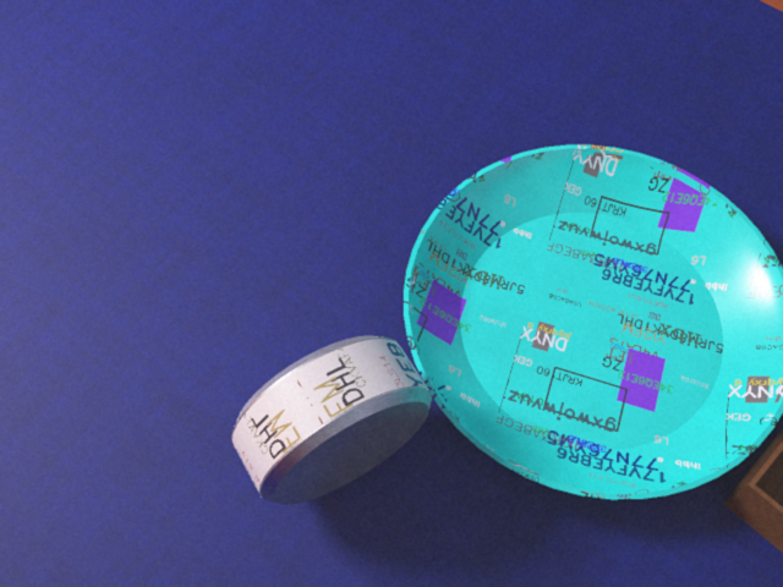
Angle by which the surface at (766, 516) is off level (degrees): 90°
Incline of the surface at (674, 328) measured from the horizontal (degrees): 0°
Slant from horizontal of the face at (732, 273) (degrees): 35°
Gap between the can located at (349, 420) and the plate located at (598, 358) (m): 0.008 metres
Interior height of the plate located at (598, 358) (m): 0.022 metres
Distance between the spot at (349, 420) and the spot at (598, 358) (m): 0.156 metres
